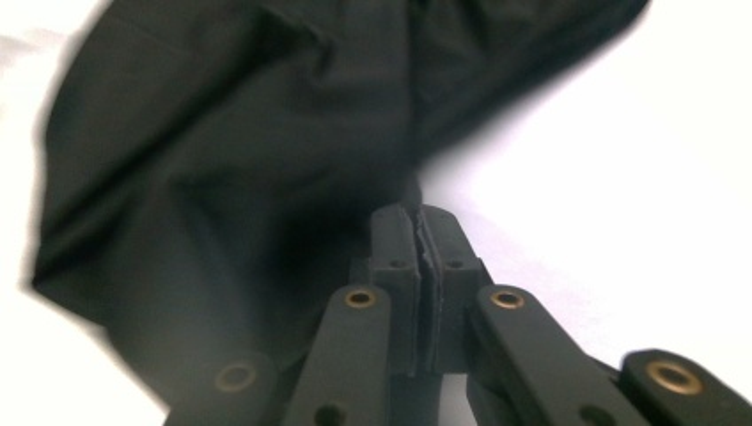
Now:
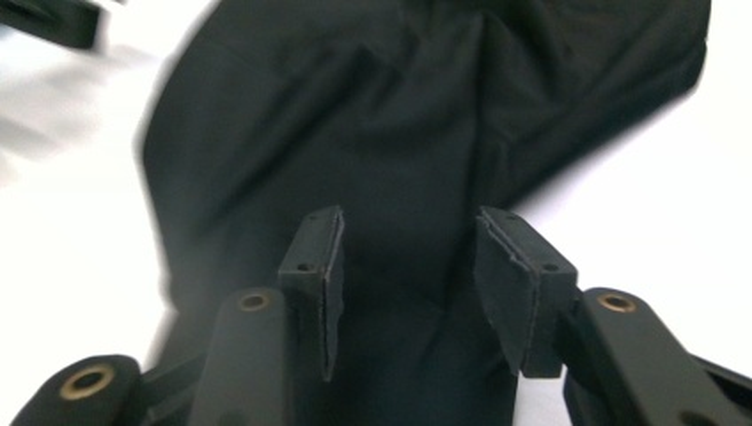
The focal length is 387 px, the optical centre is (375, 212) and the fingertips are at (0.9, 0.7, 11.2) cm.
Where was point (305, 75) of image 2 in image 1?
[218, 46]
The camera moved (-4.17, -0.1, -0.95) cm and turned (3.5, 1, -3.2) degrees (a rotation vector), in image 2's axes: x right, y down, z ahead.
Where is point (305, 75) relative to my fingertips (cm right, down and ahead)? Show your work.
Same point in image 1: (218, 46)
Lens distortion: small
Without the rotation = (218, 46) rotated by (-3.5, -1, 3.2) degrees = (223, 64)
Disparity in x = 223 - 305 = -82 px
Pixels from centre = 223 - 375 = -152 px
Depth = (focal length * move right - pixels from centre * move ahead) / disparity = (387 * (-4.17) - (-152) * (-0.95)) / (-82) = (-1613.79 - 144.4) / (-82) = -1758.19 / (-82) = 21.4 cm
Right of the camera = (x - centre x) * depth / focal length = (305 - 375) * 21.4 / 387 = -3.9 cm
Down from the camera = (y - centre y) * depth / focal length = (75 - 212) * 21.4 / 387 = -7.6 cm
Offset = (right, down, depth) - fingertips = (-3.9, -7.6, 21.4) - (0.9, 0.7, 11.2) = (-4.8, -8.3, 10.2) cm
Would closing now pinch that exact spot? no
